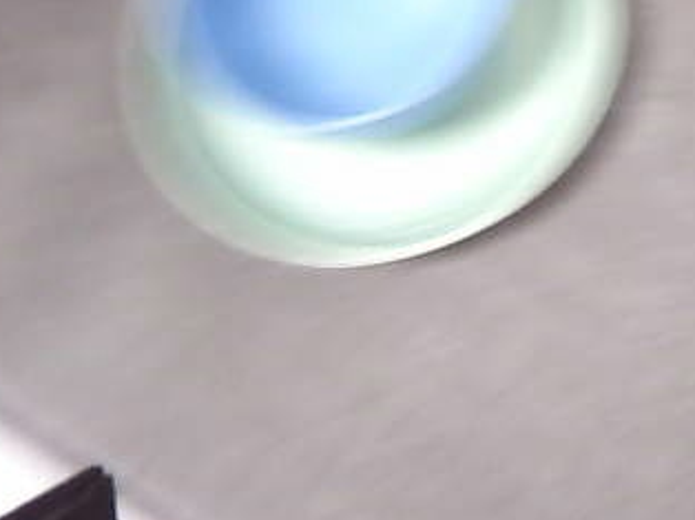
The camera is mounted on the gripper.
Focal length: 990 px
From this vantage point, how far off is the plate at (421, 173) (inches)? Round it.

About 16 inches.

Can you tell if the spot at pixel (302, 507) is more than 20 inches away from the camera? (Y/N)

N.

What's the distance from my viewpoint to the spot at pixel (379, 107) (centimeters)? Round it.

About 41 centimeters.

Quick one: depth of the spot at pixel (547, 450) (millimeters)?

About 369 millimeters.

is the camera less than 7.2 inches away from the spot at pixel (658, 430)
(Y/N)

N.

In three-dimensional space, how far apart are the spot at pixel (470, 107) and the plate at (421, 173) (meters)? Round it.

About 0.04 meters.

